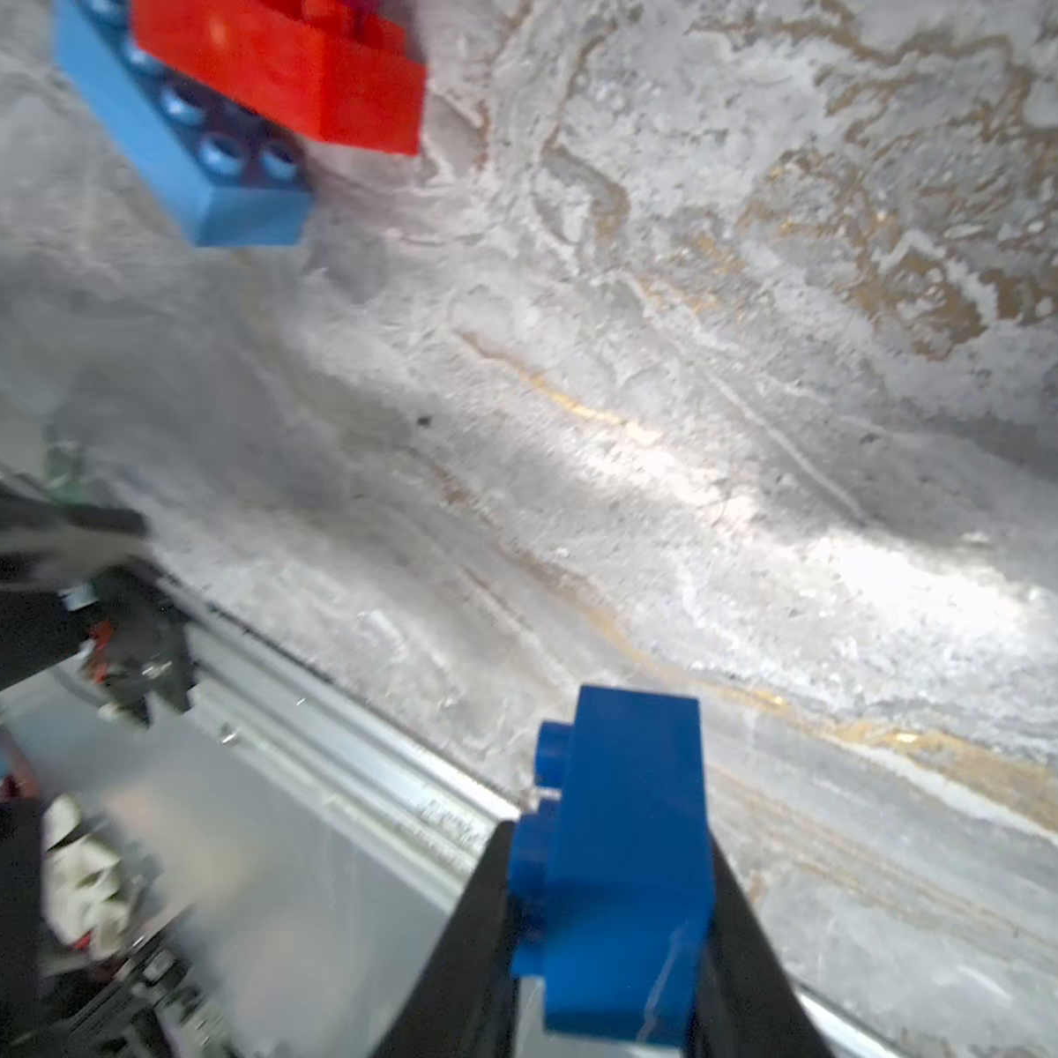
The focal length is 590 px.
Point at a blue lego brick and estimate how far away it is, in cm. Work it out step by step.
Pixel: (611, 853)
Edges: (510, 851), (712, 876)
Span in pixels = √((712 − 510)² + (876 − 851)²) = 204 px
True span ≈ 2.5 cm
Distance from the camera = focal length × true span / span in pixels = 590 × 2.5 / 204 = 7.2 cm
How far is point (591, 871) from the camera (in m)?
0.071
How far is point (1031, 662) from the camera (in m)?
0.126
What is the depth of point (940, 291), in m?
0.112
